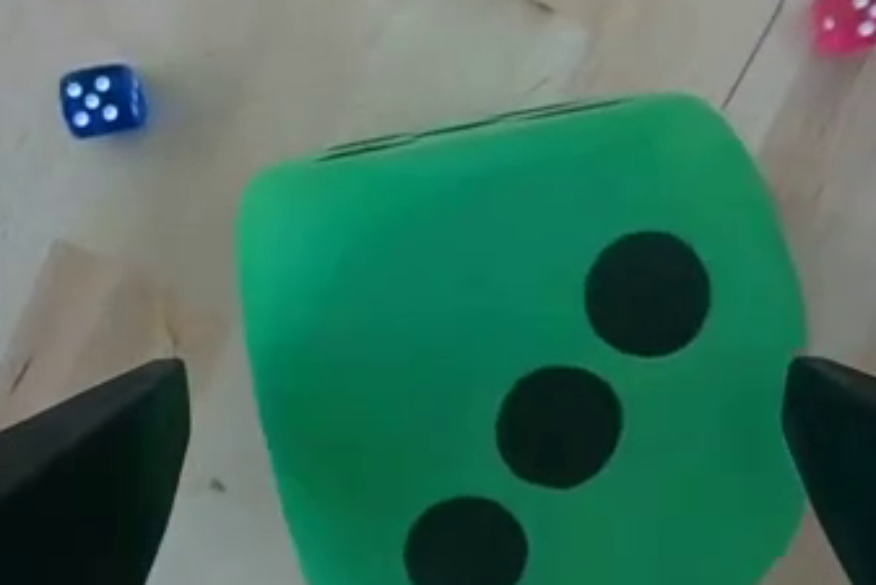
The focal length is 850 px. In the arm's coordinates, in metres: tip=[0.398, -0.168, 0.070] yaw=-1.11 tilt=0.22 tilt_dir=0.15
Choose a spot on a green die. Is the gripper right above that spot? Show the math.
Green die: pixel (521, 295)
Spot straight below the gripper: (490, 383)
Error right in the image ~ 0.004 m
Error up in the image ~ 0.012 m
Image right, in the arm's axes = (cos(yaw), sin(yaw)) = (cos(-1.11), sin(-1.11)) = (0.445, -0.896)
Image up, in the arm's axes = (-sin(yaw), cos(yaw)) = (0.896, 0.445)
Move = error right * image right + error up * image up = 0.004 * (0.445, -0.896) + 0.012 * (0.896, 0.445) = (0.013, 0.002) m
Goal = tip + move = (0.398, -0.168) + (0.013, 0.002) = (0.411, -0.166) m
Distance to move = sqrt(0.013**2 + 0.002**2) = 0.013 m
Lined up (within 0.02 m)? 0.013 < 0.02, so yes
